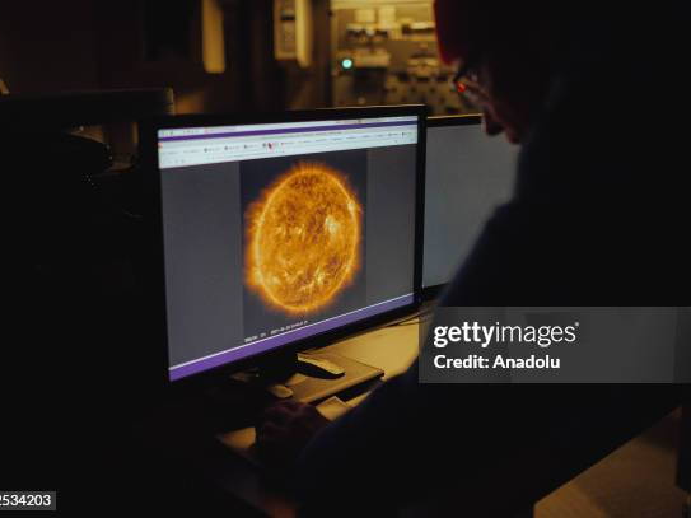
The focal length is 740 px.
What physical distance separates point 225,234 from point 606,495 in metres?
1.57

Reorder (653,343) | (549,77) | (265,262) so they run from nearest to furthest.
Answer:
(549,77) → (653,343) → (265,262)

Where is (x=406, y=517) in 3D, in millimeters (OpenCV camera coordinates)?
(55, 232, 669)

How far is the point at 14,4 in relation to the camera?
318 centimetres

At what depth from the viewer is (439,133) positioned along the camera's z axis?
4.48 feet

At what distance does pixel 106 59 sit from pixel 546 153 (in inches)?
132

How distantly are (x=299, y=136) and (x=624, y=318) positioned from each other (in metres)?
0.56

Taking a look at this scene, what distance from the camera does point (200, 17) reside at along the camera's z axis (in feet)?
11.7

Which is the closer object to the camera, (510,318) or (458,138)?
(510,318)

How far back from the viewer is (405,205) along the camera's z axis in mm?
1231

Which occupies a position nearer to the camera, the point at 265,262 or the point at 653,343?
the point at 653,343

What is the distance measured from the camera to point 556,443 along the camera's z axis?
2.07 ft

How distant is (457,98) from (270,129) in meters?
2.62

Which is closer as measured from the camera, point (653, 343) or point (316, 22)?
point (653, 343)

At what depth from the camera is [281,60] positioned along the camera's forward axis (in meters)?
3.92

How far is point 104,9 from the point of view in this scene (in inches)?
139

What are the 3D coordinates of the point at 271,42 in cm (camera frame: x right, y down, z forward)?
(-40, -118, 408)

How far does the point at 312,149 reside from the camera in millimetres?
1070

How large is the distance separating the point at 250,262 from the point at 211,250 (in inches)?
2.8

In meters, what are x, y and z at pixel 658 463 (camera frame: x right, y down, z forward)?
(0.94, 0.62, 2.24)

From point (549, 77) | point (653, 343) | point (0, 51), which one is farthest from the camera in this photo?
point (0, 51)

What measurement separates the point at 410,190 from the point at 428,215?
0.62 feet

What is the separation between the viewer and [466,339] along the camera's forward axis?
640 mm
